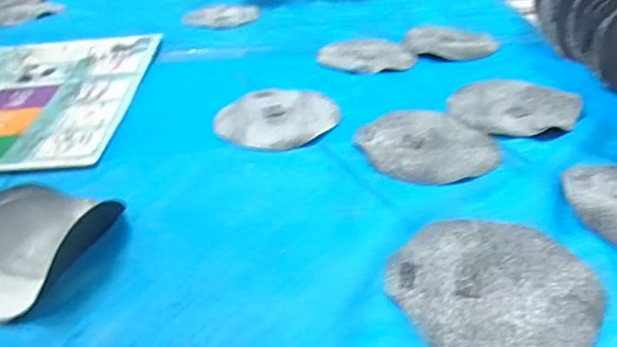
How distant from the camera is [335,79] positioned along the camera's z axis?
67.9 cm

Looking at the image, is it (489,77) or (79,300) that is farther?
(489,77)

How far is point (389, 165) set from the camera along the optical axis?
19.84 inches

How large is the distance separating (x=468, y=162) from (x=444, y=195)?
59mm

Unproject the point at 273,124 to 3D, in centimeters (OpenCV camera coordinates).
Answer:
(-4.1, -5.7, 58.5)

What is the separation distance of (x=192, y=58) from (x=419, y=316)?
21.58 inches

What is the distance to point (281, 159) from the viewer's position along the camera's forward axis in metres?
0.526

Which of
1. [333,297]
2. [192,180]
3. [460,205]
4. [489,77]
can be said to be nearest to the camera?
[333,297]

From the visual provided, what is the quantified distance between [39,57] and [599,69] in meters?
0.796

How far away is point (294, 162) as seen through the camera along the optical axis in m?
0.521

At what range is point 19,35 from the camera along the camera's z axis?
0.850m

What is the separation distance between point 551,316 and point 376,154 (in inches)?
9.19

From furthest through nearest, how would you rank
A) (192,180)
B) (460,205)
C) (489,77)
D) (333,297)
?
1. (489,77)
2. (192,180)
3. (460,205)
4. (333,297)

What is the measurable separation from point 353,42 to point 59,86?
43.8 centimetres

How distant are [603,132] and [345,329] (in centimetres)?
37.5

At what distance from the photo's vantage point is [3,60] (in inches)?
30.20

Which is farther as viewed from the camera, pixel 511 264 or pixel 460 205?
pixel 460 205

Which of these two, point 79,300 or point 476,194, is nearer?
point 79,300

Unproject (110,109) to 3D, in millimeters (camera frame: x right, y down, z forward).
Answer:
(-252, -81, 640)

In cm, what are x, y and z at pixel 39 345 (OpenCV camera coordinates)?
(-19.0, 12.1, 35.6)

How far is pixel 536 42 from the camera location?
751mm

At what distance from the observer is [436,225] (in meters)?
0.432

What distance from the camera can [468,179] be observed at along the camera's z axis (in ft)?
1.595
